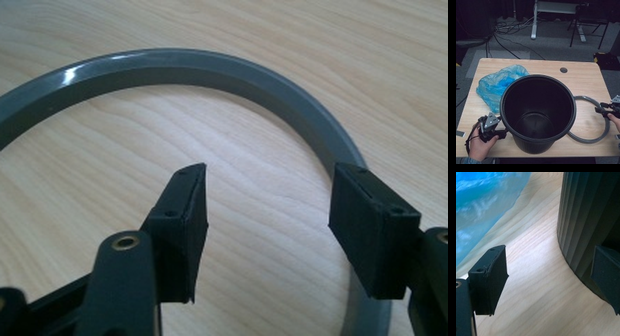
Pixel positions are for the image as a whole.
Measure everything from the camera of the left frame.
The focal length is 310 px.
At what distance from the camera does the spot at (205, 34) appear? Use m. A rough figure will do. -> 0.25 metres
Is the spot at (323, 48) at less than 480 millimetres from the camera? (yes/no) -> Yes
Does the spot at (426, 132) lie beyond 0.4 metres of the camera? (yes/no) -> No
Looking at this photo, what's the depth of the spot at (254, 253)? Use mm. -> 158 millimetres
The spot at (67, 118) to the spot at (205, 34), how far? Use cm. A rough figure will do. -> 13 centimetres
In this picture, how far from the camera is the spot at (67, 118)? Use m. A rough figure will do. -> 0.22 metres
